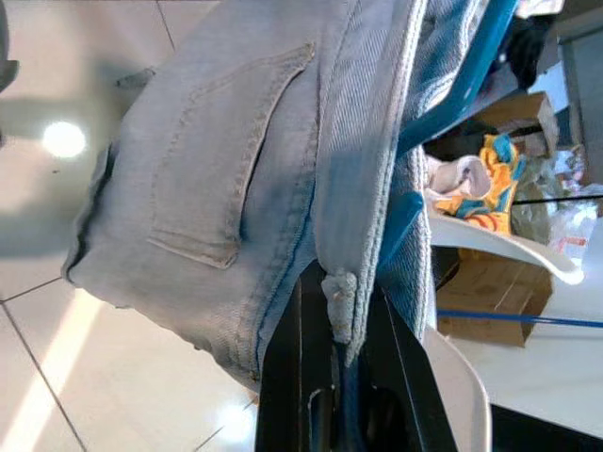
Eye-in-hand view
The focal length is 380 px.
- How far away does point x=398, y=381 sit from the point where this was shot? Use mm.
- 68mm
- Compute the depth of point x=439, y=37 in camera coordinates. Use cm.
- 10.5cm
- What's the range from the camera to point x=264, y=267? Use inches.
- 5.3in
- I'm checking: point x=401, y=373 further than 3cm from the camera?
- yes
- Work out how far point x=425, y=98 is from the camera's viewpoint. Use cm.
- 9.5cm
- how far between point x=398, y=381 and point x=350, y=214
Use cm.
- 3.6cm
